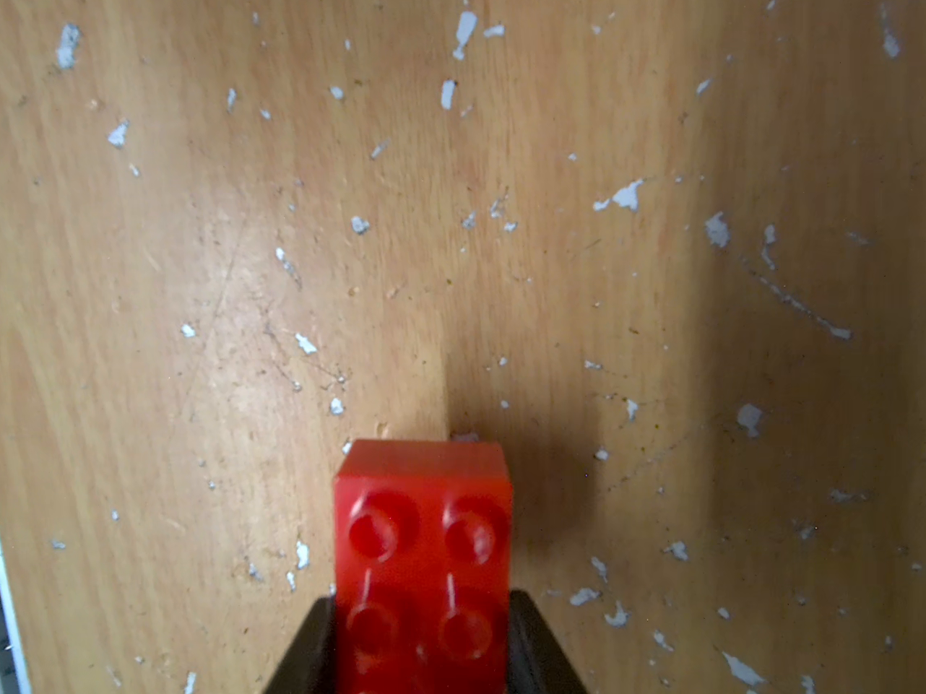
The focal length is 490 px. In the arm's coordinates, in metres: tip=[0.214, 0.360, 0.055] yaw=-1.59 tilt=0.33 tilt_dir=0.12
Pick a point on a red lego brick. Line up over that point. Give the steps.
Red lego brick: pixel (422, 592)
Going straight down, the gripper lands at: (411, 621)
Error right in the image ~ 0.003 m
Error up in the image ~ 0.014 m
Image right, in the arm's axes = (cos(yaw), sin(yaw)) = (cos(-1.59), sin(-1.59)) = (-0.019, -1.000)
Image up, in the arm's axes = (-sin(yaw), cos(yaw)) = (1.000, -0.019)
Move = error right * image right + error up * image up = 0.003 * (-0.019, -1.000) + 0.014 * (1.000, -0.019) = (0.014, -0.003) m
New position = tip + move = (0.214, 0.360) + (0.014, -0.003) = (0.228, 0.357) m
Length of the move = sqrt(0.014**2 + (-0.003)**2) = 0.014 m
Lined up already (within 0.02 m)? 0.014 < 0.02, so yes
